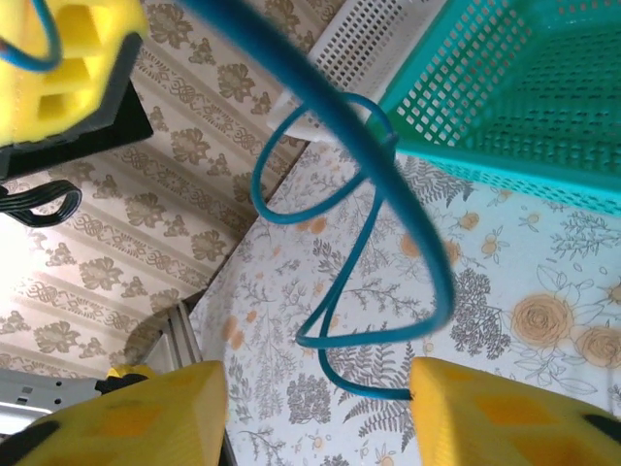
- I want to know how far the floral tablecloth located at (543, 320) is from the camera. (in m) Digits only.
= 0.274
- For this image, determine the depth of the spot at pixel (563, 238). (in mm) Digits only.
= 292
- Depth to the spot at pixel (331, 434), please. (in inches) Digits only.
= 13.9
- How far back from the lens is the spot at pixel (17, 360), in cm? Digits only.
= 65.9
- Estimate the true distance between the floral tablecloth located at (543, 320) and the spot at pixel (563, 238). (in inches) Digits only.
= 2.7
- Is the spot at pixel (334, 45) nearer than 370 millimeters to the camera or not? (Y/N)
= N
